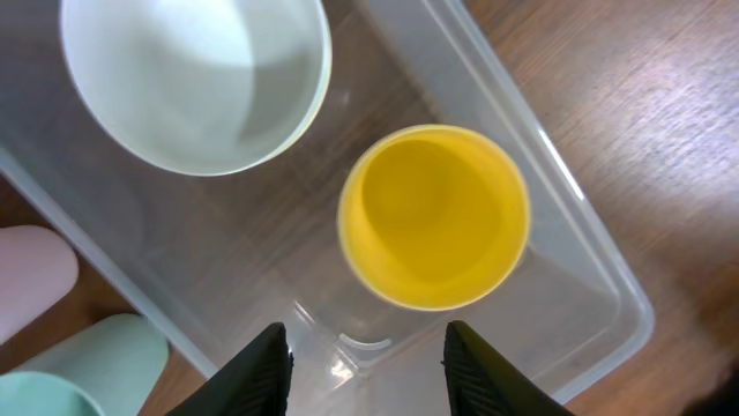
### Does the hand's line of travel pass the yellow cup at pixel (x=422, y=191) at a distance of 3 centimeters or less? Answer in JSON.
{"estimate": false}

### Should the arm shift up or down, in the image from its camera, to be aimed at the white bowl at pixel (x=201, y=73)? Answer in JSON.
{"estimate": "up"}

### How far do I need to slide sideways to line up with the pink cup at pixel (x=37, y=254) (centimeters)? Answer in JSON. Positive means right.
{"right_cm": -21.3}

### Does the end effector need a leftward or rightward shift to align with the white bowl? Answer in JSON.
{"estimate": "left"}

### find the forward offset of the white bowl from the fingertips along the approach axis
(Unit: centimeters) Answer in JSON.
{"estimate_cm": 15.6}

